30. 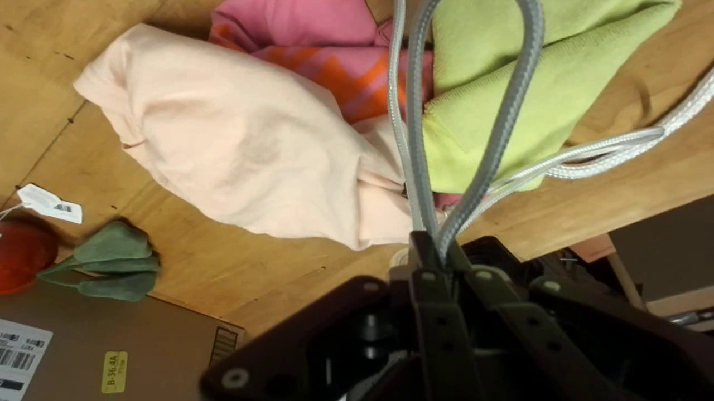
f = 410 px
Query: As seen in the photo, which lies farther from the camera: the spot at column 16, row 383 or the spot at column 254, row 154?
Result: The spot at column 16, row 383
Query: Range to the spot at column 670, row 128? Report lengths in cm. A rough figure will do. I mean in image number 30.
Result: About 33 centimeters
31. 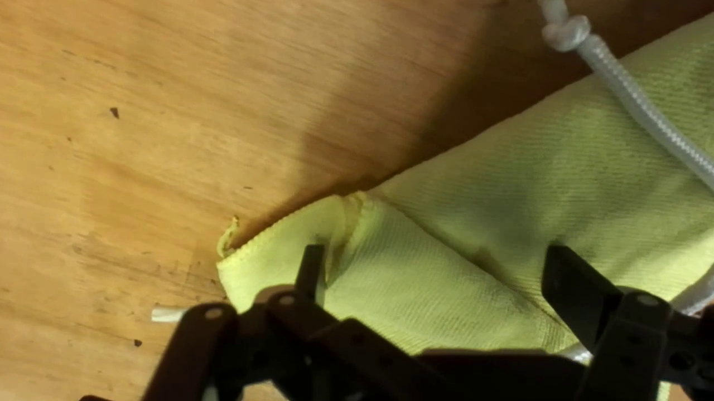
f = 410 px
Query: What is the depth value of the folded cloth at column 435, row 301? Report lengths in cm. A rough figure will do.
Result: About 16 centimeters
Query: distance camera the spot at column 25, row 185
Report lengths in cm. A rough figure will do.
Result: About 19 centimeters
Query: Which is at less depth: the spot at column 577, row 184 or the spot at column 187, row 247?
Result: The spot at column 577, row 184
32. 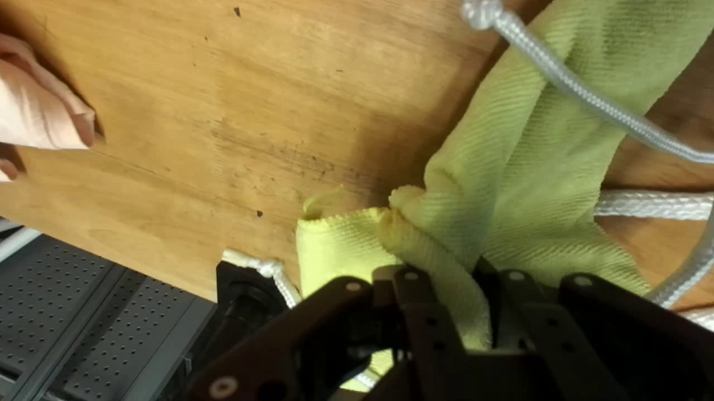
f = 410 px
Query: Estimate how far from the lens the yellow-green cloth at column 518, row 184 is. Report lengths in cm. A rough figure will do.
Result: About 16 centimeters
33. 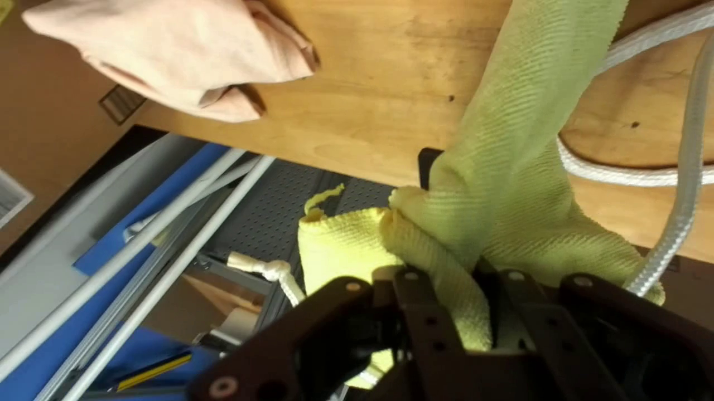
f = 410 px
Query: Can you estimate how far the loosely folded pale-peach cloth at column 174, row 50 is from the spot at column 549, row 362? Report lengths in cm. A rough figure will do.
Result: About 37 centimeters
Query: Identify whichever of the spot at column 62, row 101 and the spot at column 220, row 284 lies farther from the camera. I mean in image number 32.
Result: The spot at column 220, row 284
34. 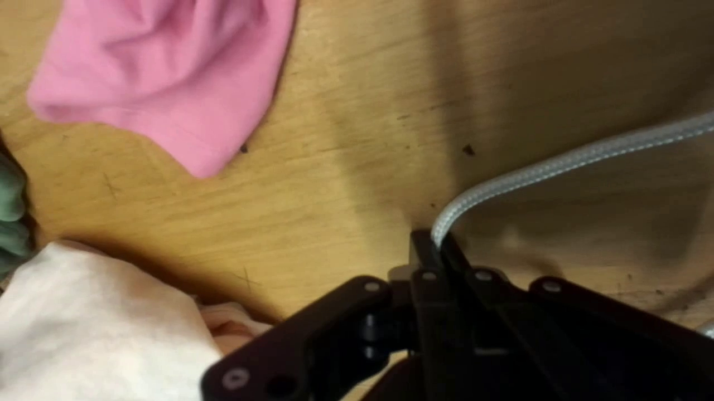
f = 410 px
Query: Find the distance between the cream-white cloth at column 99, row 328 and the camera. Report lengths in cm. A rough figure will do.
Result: About 20 centimeters
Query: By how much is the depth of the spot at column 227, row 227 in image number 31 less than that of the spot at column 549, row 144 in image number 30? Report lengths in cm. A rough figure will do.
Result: 13 centimeters
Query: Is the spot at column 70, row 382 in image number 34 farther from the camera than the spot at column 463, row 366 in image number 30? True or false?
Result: True
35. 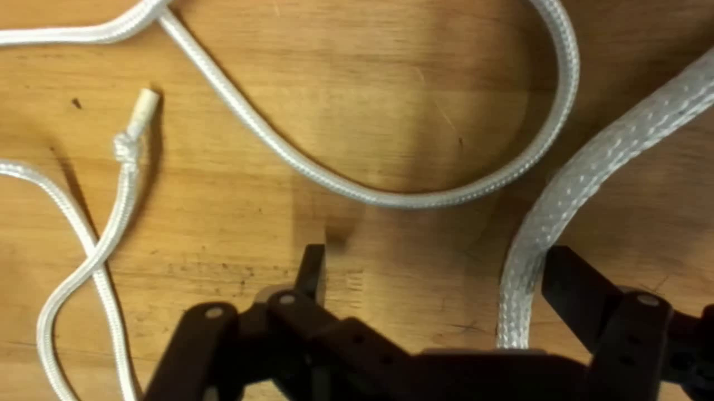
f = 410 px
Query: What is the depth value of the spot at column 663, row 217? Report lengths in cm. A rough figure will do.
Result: About 15 centimeters
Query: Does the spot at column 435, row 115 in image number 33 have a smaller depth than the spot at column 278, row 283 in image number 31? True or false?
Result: False
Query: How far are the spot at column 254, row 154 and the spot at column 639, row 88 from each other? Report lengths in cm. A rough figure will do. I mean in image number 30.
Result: About 30 centimeters
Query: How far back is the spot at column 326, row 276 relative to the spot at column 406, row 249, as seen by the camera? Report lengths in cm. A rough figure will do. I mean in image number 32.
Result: About 3 centimeters
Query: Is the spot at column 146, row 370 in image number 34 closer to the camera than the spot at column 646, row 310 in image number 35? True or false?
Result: False
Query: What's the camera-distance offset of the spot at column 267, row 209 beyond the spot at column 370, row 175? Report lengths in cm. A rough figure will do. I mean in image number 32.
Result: About 5 centimeters
